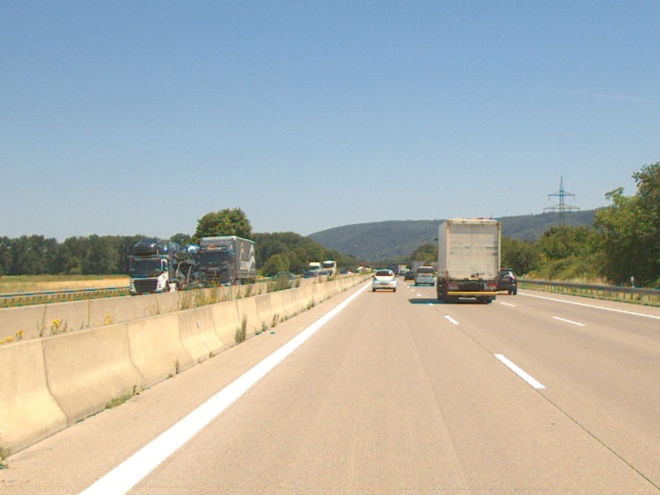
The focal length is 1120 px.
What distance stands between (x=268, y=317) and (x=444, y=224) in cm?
2595

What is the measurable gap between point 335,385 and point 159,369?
2401 millimetres

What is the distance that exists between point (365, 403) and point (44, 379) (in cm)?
381

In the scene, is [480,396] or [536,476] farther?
[480,396]

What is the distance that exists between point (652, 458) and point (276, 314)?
2369cm

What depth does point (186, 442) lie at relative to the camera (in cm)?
1005

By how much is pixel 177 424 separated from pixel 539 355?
10524 millimetres

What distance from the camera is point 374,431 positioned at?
10.6 meters

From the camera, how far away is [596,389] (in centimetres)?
1451

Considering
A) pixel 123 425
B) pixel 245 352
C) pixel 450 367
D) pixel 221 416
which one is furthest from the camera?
pixel 245 352

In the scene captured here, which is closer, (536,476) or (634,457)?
(536,476)

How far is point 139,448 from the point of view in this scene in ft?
31.9

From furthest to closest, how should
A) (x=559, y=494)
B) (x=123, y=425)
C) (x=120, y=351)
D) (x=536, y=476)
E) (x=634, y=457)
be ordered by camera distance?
(x=120, y=351)
(x=123, y=425)
(x=634, y=457)
(x=536, y=476)
(x=559, y=494)

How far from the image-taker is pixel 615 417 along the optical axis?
38.4ft

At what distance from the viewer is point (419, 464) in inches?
352

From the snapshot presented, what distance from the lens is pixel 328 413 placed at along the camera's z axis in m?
12.2

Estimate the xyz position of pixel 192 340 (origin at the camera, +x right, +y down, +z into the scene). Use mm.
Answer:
(-2282, 1473, 18865)

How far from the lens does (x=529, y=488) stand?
25.8ft

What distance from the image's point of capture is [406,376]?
1624cm

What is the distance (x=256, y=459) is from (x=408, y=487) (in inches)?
65.0

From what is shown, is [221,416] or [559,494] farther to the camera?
[221,416]

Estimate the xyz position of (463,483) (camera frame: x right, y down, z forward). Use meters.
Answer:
(0.96, 1.62, 7.98)

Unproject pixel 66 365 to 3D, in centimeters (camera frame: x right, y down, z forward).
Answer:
(-267, 114, 1159)
